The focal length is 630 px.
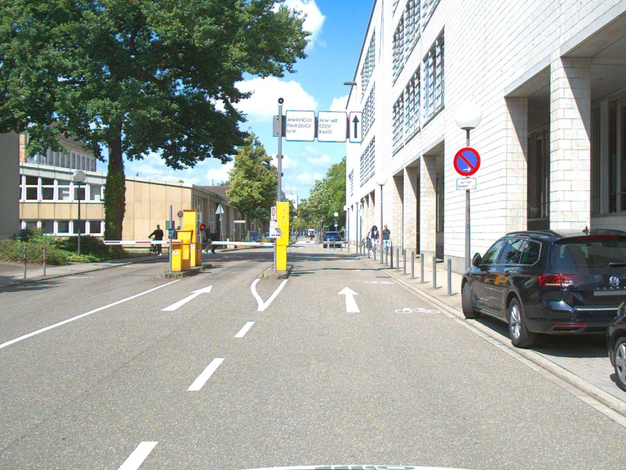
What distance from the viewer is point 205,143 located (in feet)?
118

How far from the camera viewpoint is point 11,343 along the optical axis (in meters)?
8.59

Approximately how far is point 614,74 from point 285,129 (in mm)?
11611

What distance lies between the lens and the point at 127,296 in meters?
14.8

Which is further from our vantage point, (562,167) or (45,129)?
(45,129)

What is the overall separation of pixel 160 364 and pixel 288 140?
1604 centimetres

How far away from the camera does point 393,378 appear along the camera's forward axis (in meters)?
6.58

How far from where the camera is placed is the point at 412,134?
107ft

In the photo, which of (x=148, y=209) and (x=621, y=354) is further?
(x=148, y=209)

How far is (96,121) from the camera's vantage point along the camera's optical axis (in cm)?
2791

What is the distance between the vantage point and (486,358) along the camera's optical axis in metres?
7.62

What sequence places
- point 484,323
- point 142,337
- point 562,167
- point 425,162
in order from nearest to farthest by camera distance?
1. point 142,337
2. point 484,323
3. point 562,167
4. point 425,162

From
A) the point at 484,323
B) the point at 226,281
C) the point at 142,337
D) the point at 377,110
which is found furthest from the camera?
the point at 377,110

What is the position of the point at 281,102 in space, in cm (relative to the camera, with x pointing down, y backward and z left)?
(-449, -2248, 113)

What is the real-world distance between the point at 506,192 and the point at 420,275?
5.49 m

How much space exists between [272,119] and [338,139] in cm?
243

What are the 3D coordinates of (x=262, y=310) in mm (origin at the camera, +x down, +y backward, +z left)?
(1368, -12020, 954)

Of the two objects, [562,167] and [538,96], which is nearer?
[562,167]

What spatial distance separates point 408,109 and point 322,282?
60.3 feet

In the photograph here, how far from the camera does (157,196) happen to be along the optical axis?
50008mm

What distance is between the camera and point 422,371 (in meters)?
6.88

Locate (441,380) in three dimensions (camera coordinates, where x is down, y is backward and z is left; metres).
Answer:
(1.43, -6.53, -1.33)

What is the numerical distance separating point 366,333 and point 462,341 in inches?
55.6
